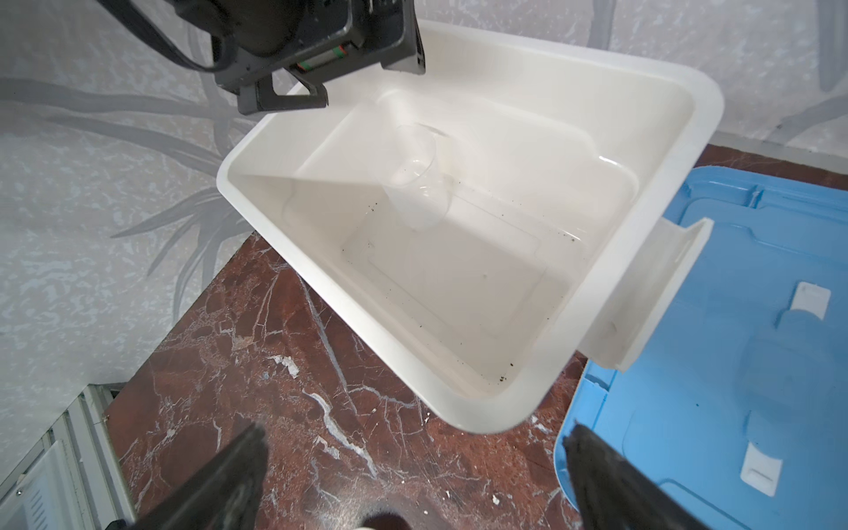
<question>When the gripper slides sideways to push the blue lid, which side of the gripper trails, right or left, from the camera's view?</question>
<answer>left</answer>
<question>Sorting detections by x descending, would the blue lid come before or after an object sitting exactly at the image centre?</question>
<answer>before</answer>
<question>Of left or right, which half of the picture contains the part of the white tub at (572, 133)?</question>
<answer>right</answer>
